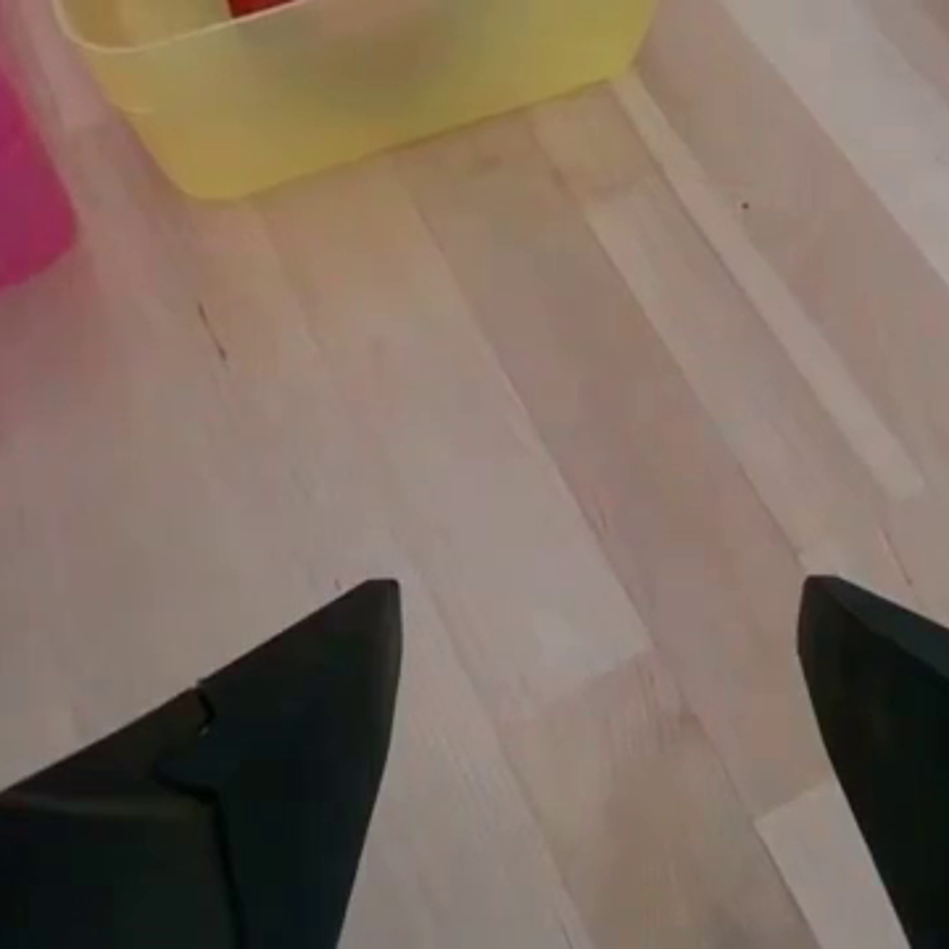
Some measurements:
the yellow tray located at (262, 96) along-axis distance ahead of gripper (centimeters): 17
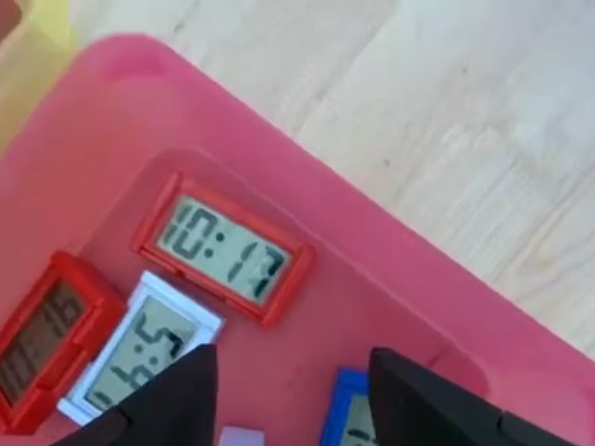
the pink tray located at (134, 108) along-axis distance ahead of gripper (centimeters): 8
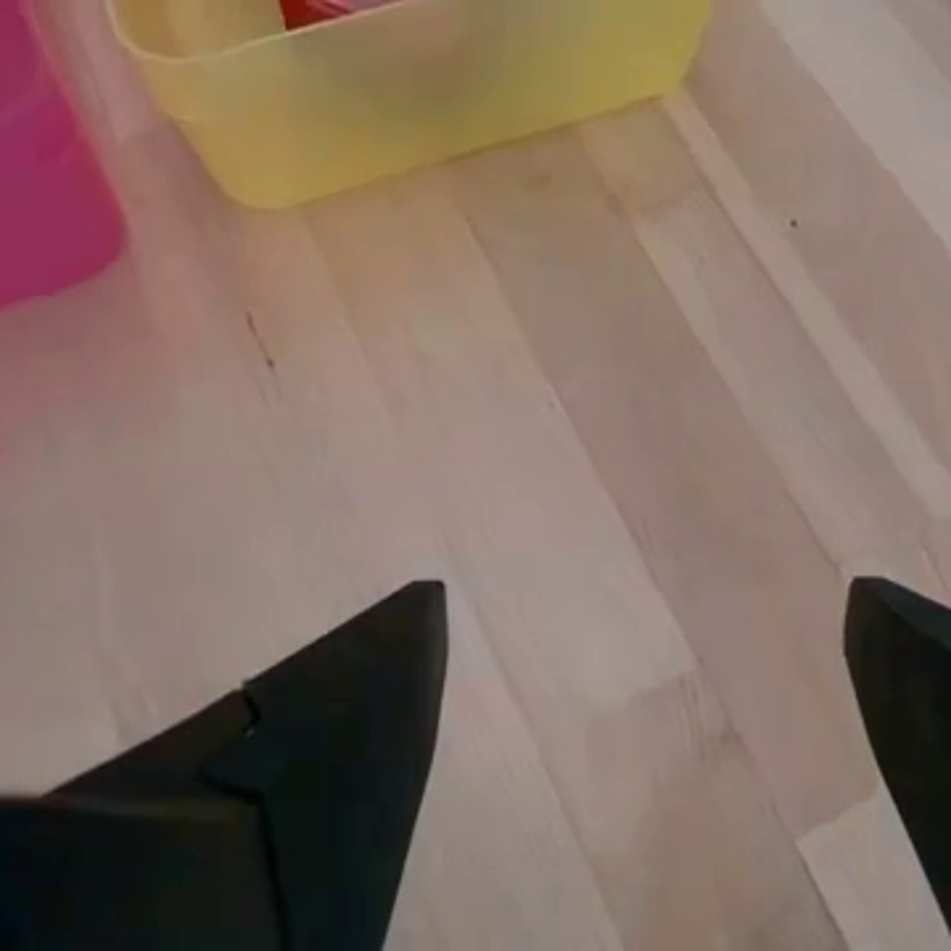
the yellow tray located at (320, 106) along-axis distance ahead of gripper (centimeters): 17
